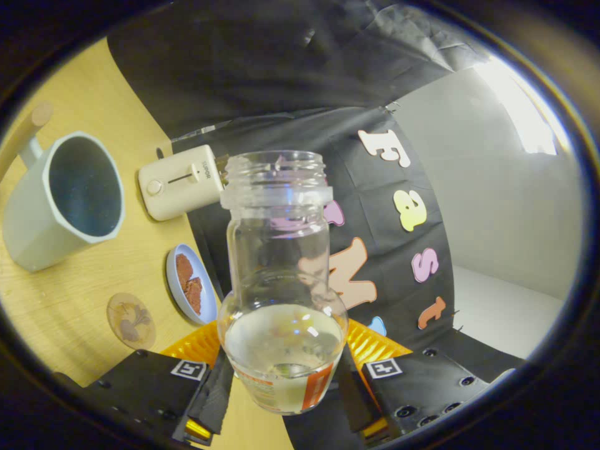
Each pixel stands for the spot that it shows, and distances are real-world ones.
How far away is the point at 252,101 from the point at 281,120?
23.2 cm

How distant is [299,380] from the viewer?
6.7 centimetres

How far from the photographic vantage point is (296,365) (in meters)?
0.069

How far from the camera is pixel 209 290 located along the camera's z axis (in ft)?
1.421

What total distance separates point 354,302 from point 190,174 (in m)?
0.846

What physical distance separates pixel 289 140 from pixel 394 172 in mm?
645

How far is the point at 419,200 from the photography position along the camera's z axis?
1135 mm

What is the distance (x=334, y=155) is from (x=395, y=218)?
1.636ft

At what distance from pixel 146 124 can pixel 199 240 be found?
0.532 m

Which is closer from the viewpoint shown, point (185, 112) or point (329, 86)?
point (185, 112)

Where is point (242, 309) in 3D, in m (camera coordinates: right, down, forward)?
(-0.025, 0.042, 0.080)

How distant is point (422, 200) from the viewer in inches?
45.37

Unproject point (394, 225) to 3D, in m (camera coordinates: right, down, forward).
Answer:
(0.505, 0.002, 1.014)

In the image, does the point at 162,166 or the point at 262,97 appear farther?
the point at 262,97

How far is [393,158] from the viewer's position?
113.1cm

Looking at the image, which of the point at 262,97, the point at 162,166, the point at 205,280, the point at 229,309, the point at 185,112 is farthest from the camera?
the point at 262,97

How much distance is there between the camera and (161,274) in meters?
0.281

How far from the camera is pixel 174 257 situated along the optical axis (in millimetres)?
308

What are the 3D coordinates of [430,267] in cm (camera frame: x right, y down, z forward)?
(82.8, 29.7, 107.5)

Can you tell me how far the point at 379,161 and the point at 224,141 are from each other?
0.841 metres

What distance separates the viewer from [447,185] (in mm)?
1224

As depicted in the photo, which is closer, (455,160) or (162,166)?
(162,166)

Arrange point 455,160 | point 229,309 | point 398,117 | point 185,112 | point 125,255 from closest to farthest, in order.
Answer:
point 229,309 → point 125,255 → point 185,112 → point 455,160 → point 398,117
